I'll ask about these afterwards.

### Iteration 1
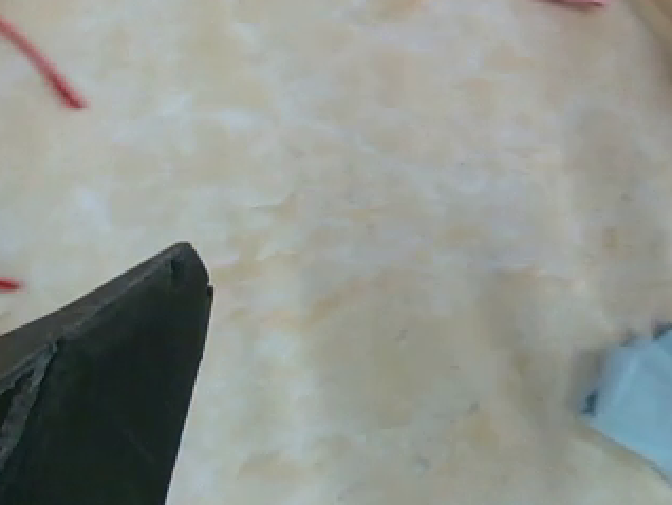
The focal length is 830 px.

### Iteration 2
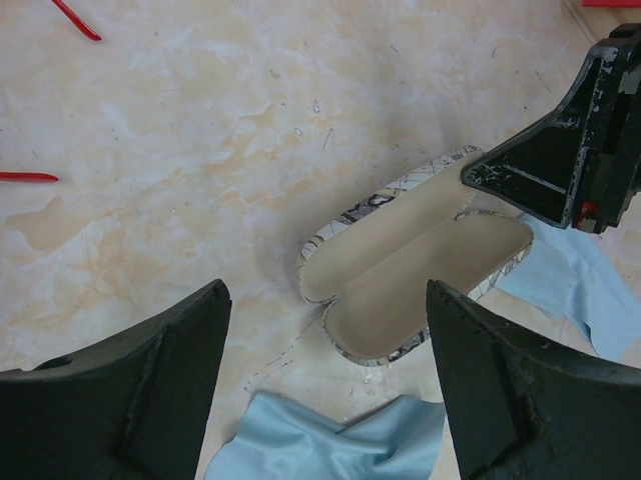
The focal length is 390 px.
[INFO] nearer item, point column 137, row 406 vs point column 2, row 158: Point column 137, row 406.
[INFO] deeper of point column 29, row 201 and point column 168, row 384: Point column 29, row 201.
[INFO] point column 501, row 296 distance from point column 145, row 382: 284 mm.
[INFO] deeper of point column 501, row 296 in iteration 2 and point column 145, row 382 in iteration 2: Point column 501, row 296 in iteration 2.
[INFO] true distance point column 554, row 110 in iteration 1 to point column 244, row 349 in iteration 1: 267 mm.
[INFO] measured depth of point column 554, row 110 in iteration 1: 536 mm.
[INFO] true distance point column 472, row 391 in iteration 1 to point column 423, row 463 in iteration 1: 48 mm.
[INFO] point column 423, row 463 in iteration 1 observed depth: 420 mm.
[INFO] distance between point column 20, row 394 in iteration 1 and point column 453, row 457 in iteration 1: 358 mm.
